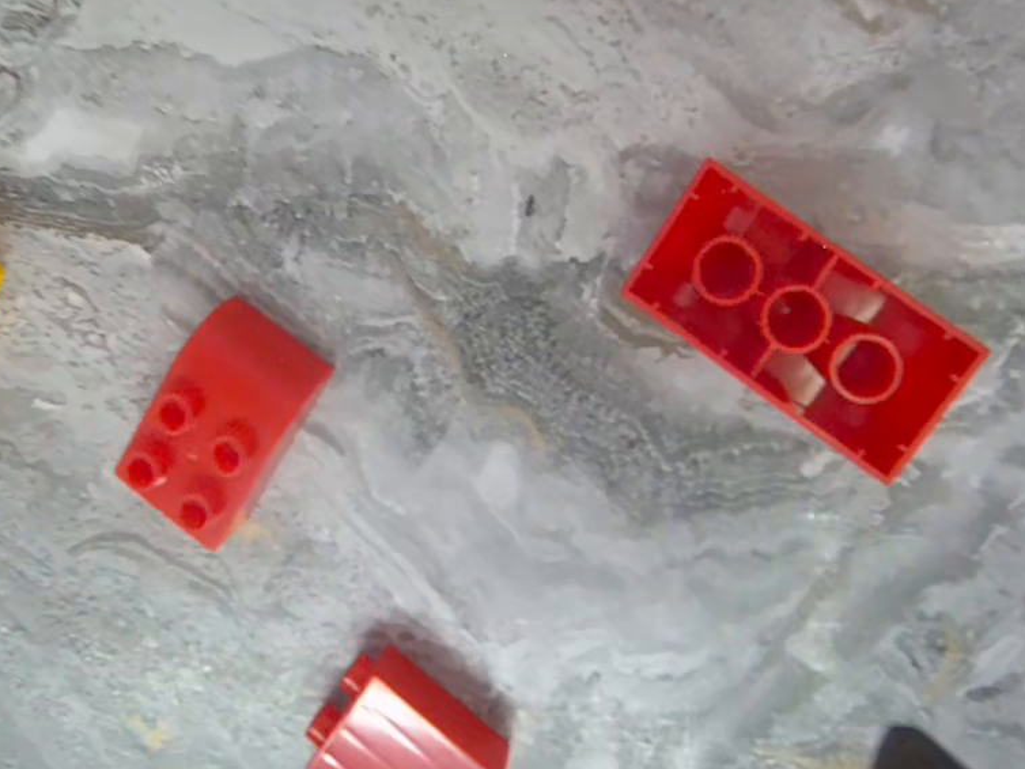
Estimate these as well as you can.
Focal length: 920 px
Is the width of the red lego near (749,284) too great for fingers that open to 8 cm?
No.

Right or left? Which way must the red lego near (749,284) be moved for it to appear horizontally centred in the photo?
Left.

